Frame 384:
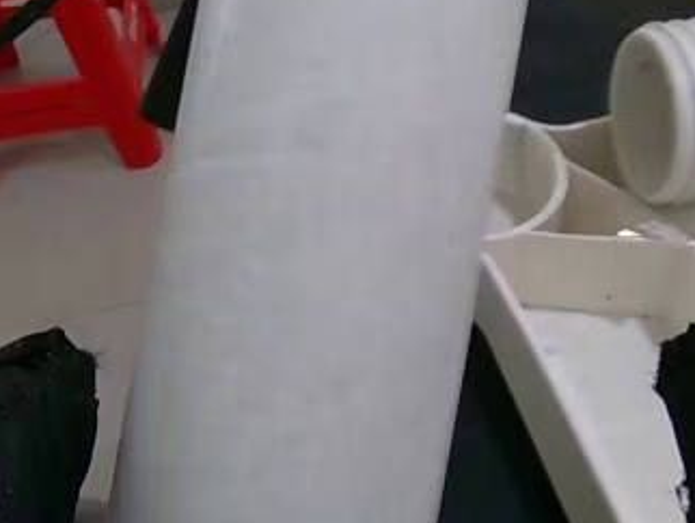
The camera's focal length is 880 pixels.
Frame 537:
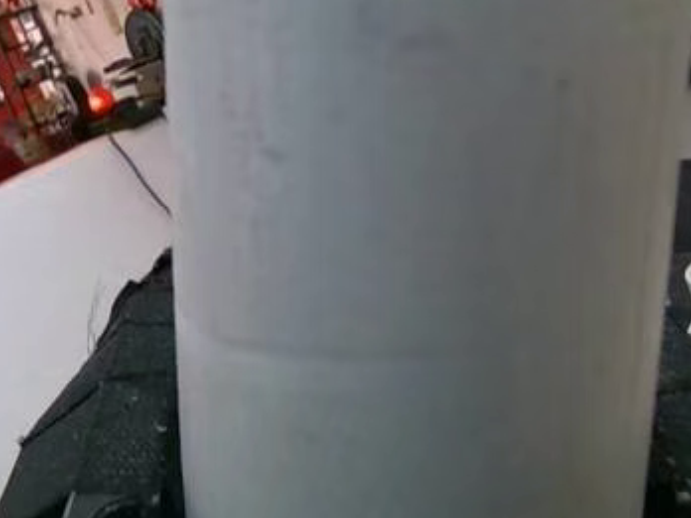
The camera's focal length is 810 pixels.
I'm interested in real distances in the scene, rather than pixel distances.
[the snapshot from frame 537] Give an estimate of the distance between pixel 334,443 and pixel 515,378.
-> 13 mm
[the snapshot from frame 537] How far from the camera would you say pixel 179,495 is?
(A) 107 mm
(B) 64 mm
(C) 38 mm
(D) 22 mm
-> B
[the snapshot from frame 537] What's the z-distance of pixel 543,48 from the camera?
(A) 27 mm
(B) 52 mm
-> B
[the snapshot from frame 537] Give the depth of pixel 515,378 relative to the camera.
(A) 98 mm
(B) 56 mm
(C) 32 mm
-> B
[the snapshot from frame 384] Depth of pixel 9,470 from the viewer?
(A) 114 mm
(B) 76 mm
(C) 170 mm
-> B
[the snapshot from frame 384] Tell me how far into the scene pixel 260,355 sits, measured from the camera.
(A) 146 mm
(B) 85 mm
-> B
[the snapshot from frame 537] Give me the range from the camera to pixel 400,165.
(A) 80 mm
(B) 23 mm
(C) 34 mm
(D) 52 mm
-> D
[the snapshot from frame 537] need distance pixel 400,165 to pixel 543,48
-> 12 mm
